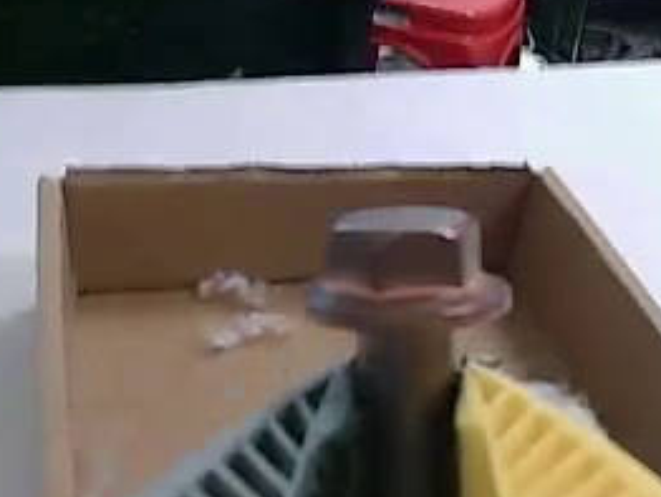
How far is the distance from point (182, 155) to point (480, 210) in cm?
12.6

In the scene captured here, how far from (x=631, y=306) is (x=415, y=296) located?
20.1 centimetres

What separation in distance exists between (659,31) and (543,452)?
2.374 metres

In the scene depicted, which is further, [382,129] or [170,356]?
[382,129]

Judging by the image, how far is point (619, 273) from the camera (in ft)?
1.017

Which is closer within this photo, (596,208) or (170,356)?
(170,356)

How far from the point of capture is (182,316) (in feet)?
1.117

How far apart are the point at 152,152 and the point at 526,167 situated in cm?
14.7

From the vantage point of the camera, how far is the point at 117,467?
0.290 meters

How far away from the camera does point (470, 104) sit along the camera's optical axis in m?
0.492

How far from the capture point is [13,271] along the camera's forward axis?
0.362 metres

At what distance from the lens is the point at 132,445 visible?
297 millimetres

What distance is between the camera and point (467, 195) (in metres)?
0.357

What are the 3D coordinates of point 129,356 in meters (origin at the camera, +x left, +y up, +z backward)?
(0.055, -0.030, -0.324)

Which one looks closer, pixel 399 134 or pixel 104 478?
pixel 104 478

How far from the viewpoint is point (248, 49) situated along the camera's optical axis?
841mm

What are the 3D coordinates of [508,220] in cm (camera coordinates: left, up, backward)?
(-5.7, 0.9, -36.4)

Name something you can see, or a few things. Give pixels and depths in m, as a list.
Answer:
- copper bolt (407, 420): 0.118 m
